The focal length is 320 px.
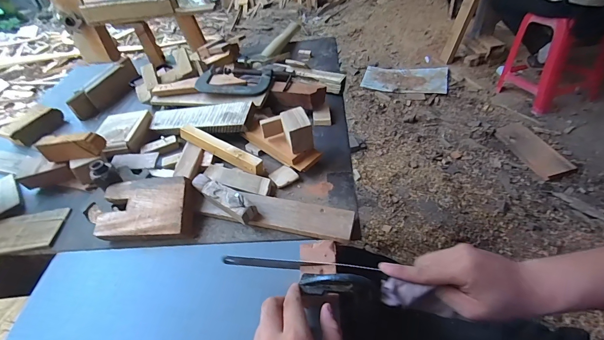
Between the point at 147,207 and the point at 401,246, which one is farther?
the point at 401,246

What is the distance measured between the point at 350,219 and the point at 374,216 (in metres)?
0.93

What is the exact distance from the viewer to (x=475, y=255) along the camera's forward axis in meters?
0.34

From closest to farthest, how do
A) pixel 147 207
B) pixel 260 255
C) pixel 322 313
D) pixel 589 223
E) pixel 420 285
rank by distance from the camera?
pixel 322 313 < pixel 420 285 < pixel 260 255 < pixel 147 207 < pixel 589 223

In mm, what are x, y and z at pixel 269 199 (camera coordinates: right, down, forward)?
(-48, 44, 477)

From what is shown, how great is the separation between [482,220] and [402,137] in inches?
24.33

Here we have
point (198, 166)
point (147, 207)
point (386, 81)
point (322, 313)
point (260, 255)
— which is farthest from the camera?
point (386, 81)

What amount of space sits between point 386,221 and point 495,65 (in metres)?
1.48

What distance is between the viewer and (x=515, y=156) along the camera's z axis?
146.3 centimetres

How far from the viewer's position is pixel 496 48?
6.504 feet

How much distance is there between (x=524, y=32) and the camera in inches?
64.24

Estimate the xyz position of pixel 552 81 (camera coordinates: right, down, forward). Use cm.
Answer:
(123.3, -43.6, 156.9)

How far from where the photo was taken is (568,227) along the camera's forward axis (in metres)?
1.17

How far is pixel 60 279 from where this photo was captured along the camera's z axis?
42.8 cm

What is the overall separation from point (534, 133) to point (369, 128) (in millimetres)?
782

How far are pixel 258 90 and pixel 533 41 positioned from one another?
1734 mm

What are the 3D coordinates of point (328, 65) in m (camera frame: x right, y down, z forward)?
(0.065, -0.254, 0.776)

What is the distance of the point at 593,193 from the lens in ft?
4.12

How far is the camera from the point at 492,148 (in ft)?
5.00

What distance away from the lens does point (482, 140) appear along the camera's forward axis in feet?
5.15

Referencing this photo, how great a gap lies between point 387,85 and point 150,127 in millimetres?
1751

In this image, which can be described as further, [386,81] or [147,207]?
[386,81]

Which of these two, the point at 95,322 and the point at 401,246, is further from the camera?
the point at 401,246
